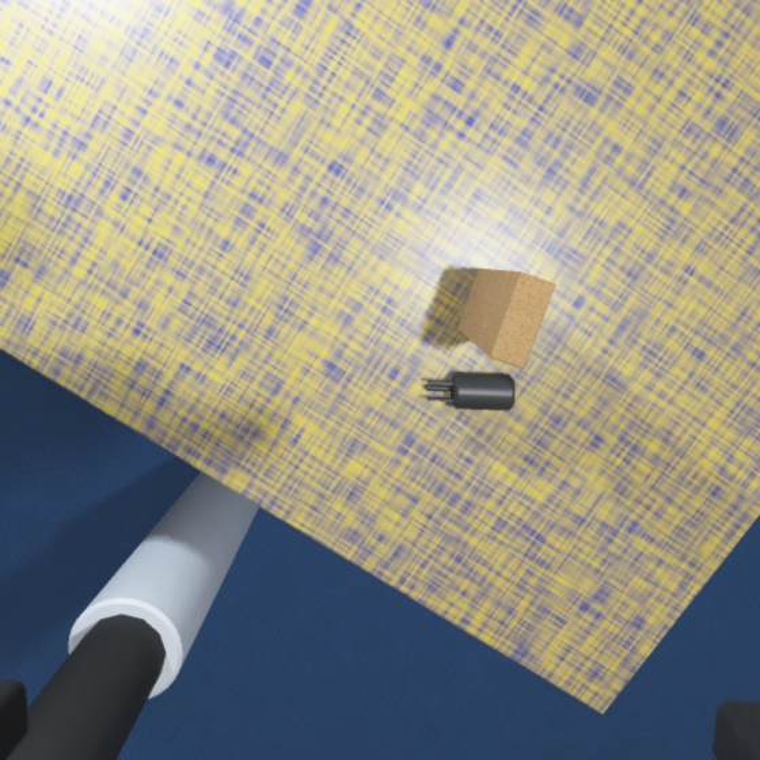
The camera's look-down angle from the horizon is 80 degrees.
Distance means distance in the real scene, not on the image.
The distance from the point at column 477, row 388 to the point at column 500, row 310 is 120 millimeters.
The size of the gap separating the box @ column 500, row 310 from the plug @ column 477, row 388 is 25 millimeters.
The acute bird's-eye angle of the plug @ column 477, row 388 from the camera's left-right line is 2 degrees.
